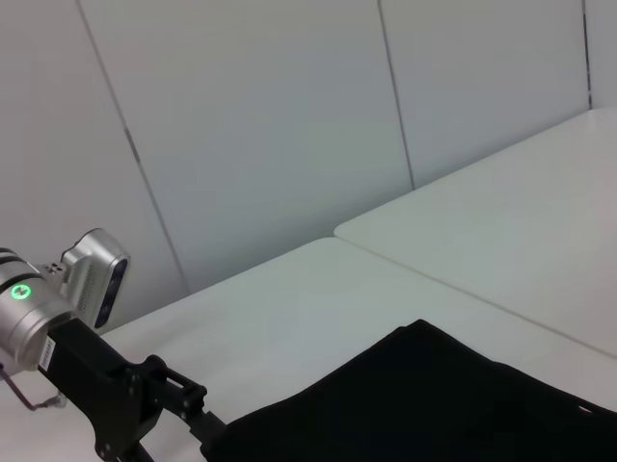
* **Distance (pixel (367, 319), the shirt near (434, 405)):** 17 centimeters
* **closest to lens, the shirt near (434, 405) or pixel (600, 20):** The shirt near (434, 405)
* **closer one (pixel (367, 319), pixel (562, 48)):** Pixel (367, 319)
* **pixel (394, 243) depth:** 78 centimeters
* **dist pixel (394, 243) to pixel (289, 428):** 36 centimeters
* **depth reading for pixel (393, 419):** 46 centimeters
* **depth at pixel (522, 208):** 78 centimeters
